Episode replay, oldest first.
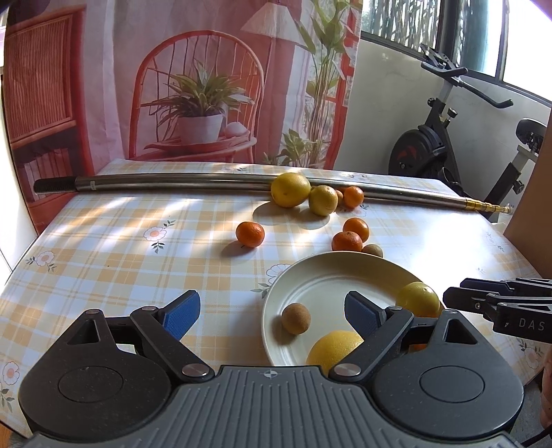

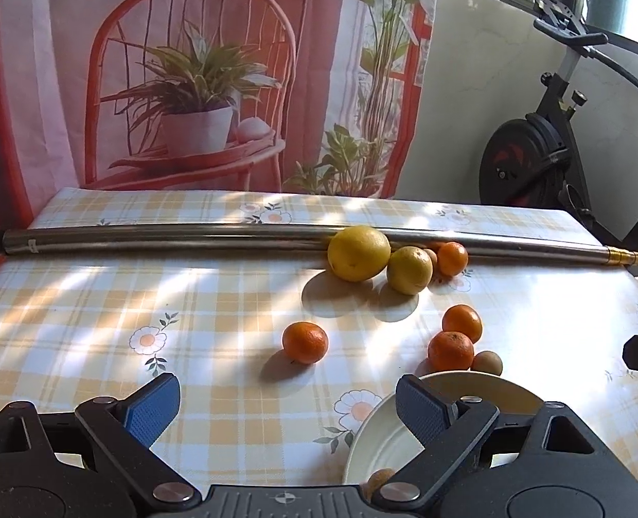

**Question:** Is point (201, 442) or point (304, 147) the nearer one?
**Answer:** point (201, 442)

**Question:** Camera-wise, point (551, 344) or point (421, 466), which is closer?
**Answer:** point (421, 466)

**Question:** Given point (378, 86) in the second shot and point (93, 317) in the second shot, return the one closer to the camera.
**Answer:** point (93, 317) in the second shot

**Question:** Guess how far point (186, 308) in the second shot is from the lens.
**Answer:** roughly 31.4 centimeters

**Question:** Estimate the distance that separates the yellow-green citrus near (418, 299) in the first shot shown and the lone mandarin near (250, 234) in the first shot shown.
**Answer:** roughly 19.3 centimeters

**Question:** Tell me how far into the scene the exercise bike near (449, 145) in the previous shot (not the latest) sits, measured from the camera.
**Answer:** roughly 95.5 centimeters

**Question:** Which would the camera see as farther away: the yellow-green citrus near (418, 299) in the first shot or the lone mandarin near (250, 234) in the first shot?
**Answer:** the lone mandarin

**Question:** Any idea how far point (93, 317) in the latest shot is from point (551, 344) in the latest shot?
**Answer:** roughly 43.9 centimeters

